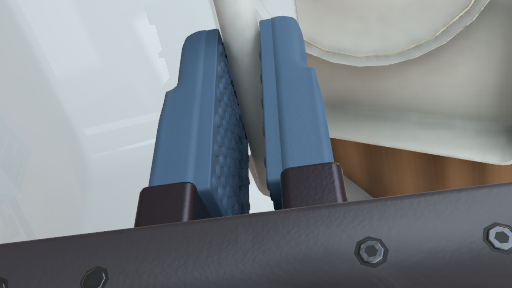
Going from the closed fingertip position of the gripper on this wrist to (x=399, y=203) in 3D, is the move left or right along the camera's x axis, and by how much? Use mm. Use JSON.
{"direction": "right", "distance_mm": 23}

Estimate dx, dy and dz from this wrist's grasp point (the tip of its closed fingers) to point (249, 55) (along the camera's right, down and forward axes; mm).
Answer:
(-1, -2, -17)

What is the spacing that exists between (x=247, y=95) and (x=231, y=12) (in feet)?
0.078

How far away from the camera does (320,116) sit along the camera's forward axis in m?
0.088

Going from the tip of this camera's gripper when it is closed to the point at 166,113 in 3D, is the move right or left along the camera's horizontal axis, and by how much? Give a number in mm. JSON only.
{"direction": "left", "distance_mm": 20}

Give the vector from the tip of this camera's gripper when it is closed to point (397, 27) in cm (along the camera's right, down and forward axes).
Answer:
(10.9, -6.7, 19.5)

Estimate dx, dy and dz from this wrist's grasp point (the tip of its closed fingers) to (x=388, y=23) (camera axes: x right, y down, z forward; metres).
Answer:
(0.103, -0.072, 0.199)

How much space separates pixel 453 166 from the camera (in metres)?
0.414

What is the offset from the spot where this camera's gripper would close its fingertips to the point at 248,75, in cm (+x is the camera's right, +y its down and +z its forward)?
(-0.1, 0.3, -1.4)

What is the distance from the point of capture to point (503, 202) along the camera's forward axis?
0.062 meters

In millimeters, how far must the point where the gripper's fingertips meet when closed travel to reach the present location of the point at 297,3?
250

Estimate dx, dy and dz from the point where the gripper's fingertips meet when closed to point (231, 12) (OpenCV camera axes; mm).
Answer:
(-5, -11, -24)

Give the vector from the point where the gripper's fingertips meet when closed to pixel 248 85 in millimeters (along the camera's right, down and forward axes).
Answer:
(-1, 5, -12)

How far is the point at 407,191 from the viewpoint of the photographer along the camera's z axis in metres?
0.461

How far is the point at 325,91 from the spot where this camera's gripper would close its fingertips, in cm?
31.4

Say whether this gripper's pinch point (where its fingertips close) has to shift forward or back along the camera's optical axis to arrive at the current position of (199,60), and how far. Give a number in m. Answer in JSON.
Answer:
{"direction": "back", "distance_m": 0.022}

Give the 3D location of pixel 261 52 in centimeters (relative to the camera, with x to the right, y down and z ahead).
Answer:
(0.1, -2.3, 10.6)

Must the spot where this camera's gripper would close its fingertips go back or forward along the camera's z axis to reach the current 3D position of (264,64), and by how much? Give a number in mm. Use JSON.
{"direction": "back", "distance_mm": 27}
